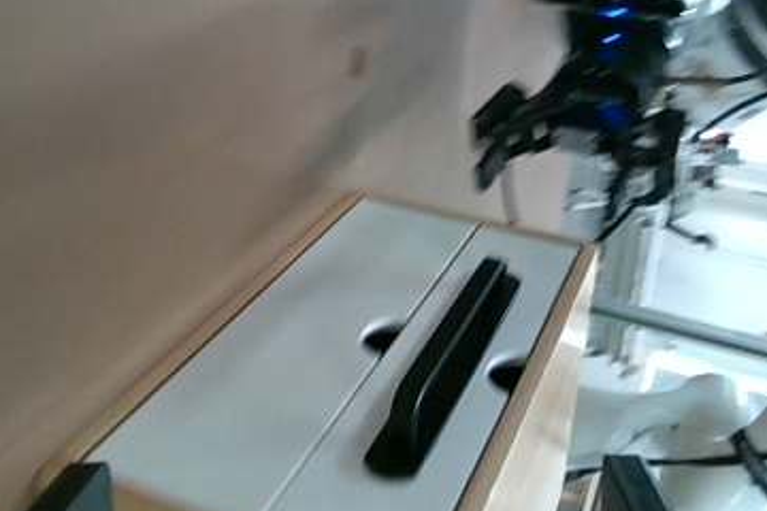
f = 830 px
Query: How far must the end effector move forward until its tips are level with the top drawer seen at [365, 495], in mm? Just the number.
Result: 223
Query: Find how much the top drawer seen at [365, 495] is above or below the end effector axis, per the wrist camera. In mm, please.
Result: down: 118
